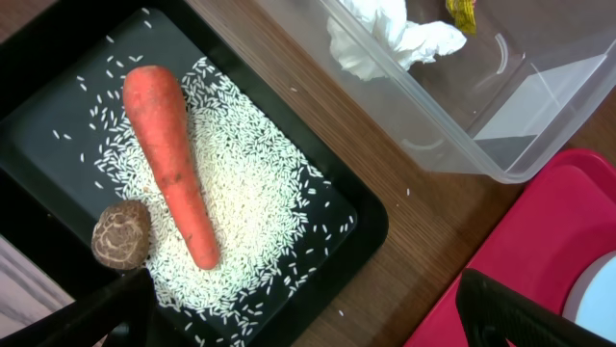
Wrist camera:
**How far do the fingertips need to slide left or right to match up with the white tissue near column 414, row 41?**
81 mm right.

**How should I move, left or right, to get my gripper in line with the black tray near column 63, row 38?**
Left, judging by the image.

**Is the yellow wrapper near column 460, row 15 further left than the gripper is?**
nope

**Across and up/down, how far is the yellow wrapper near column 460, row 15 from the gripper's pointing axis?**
Go 127 mm right and 77 mm up.

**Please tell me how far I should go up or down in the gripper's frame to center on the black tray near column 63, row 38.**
Move the gripper 63 mm up.

